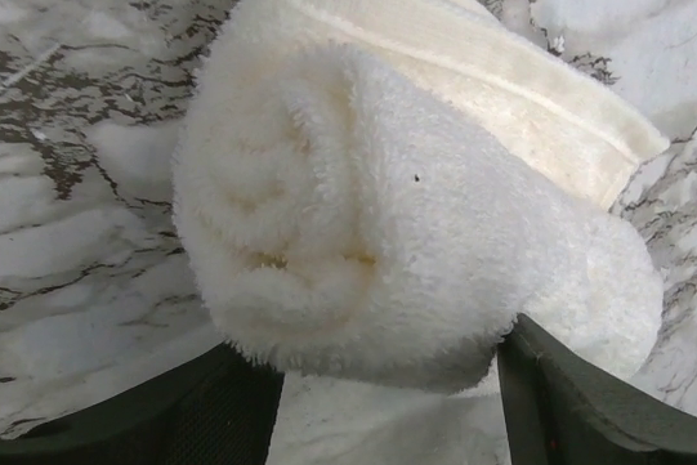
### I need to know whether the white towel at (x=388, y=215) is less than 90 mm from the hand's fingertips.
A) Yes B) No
A) Yes

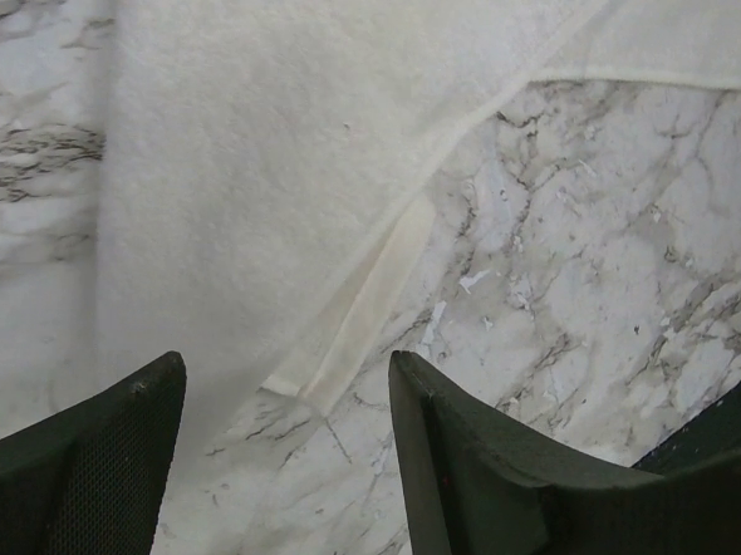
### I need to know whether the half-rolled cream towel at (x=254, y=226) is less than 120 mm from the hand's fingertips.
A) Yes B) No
A) Yes

